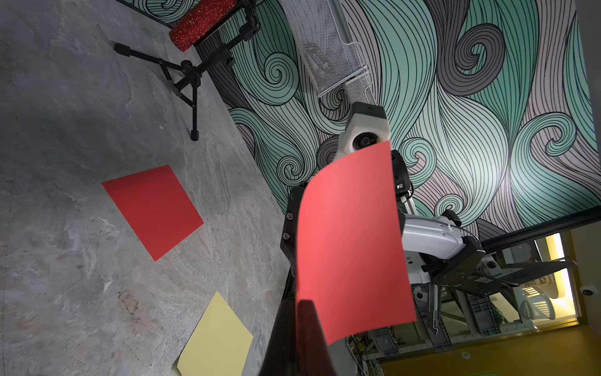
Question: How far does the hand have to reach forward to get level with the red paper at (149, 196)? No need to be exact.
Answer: About 23 centimeters, forward only.

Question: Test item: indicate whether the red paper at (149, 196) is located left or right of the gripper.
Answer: It's left for the red paper at (149, 196).

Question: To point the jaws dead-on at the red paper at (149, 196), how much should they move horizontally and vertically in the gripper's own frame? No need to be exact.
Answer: Go 23 centimeters to the left and 7 centimeters down.

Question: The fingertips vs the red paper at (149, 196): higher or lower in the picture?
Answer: In the picture, the fingertips appear lower than the red paper at (149, 196).

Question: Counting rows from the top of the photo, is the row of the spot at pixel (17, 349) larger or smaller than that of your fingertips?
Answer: The row number is larger for the spot at pixel (17, 349).

